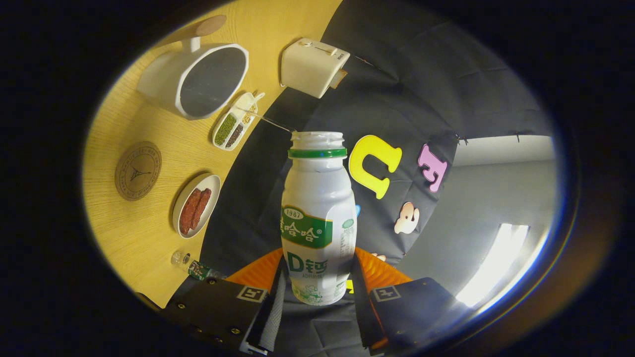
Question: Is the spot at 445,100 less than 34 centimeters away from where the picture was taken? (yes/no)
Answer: no

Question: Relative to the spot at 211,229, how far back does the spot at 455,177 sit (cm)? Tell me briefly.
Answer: About 70.5 centimeters further away.

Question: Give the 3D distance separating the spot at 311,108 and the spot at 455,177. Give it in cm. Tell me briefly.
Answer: Just about 177.3 centimeters.

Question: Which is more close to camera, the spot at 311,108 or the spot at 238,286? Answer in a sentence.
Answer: The spot at 238,286 is nearer.

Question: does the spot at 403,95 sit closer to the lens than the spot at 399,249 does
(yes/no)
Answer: yes

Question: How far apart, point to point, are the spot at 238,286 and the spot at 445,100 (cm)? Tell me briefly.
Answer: 148.2 centimeters or so.

